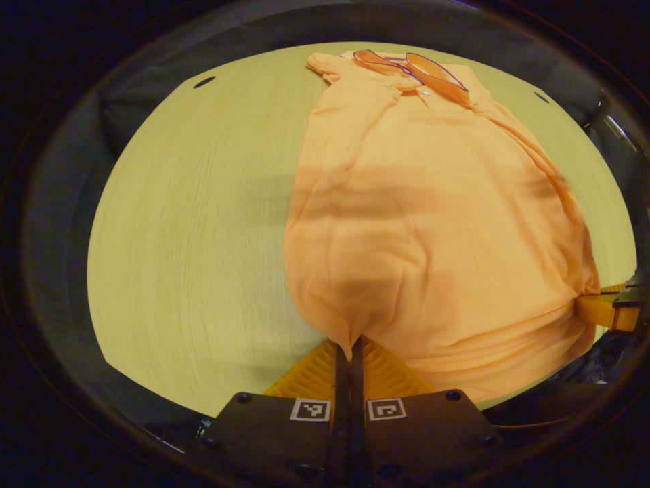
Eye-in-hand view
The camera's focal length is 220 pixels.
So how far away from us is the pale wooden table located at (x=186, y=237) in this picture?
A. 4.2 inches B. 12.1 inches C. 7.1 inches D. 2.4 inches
C.
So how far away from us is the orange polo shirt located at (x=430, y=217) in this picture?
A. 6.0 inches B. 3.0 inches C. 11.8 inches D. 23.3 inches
A.
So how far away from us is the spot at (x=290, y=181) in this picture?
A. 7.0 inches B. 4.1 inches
A.
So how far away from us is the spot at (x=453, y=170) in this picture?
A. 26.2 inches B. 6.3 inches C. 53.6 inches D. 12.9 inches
B.
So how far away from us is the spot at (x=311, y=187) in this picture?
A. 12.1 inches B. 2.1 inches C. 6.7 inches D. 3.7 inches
C.
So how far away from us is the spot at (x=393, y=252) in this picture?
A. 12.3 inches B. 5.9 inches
B.
